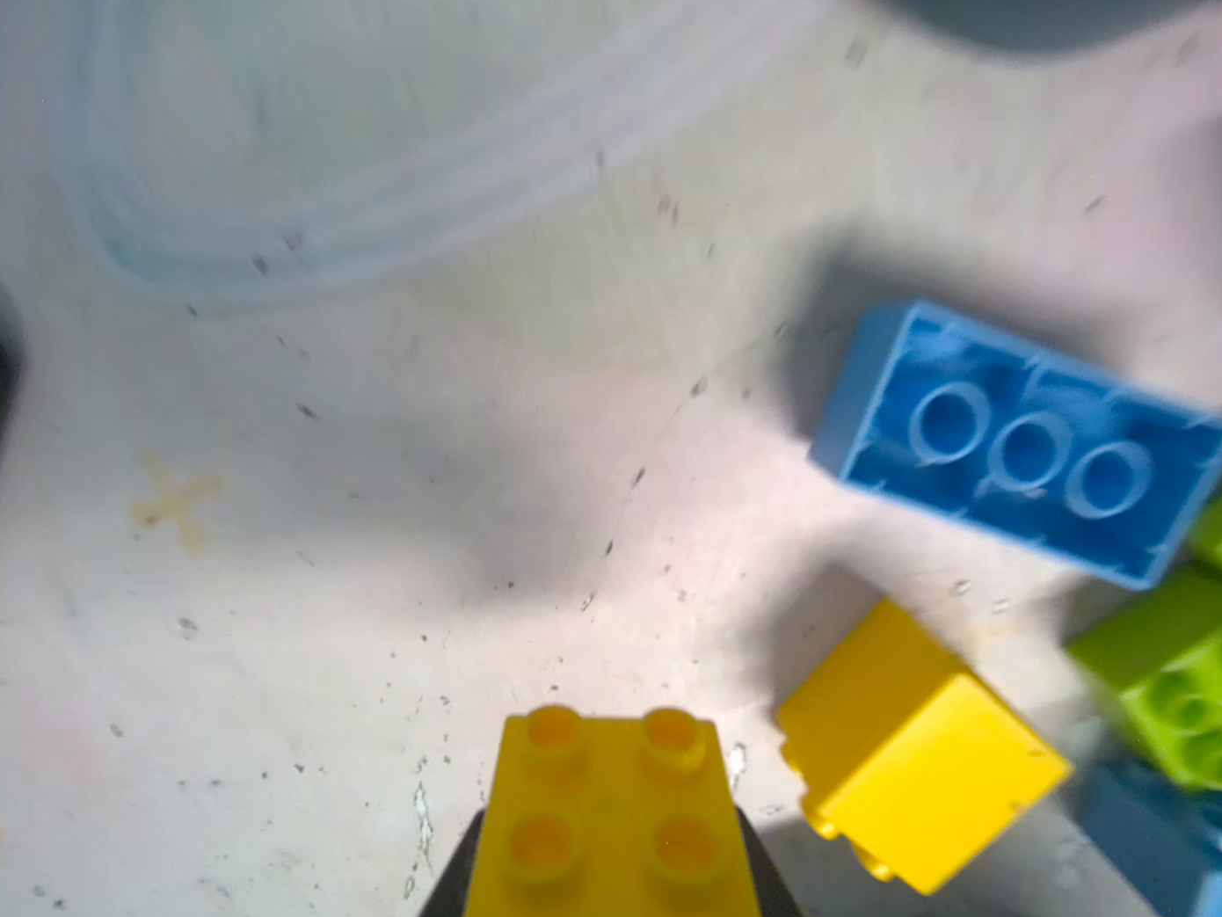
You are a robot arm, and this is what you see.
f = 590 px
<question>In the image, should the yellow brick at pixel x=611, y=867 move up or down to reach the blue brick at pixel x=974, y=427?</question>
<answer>up</answer>
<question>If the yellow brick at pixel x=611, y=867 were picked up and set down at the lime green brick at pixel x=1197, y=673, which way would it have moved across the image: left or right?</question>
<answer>right</answer>
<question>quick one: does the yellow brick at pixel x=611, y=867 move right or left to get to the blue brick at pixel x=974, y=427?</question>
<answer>right</answer>
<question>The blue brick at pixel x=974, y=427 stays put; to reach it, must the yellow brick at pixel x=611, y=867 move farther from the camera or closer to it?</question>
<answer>farther</answer>
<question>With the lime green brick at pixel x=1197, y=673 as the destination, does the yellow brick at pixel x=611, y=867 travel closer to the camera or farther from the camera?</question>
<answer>farther</answer>
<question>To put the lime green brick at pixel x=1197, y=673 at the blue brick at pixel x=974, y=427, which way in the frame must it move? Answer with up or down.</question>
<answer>up</answer>
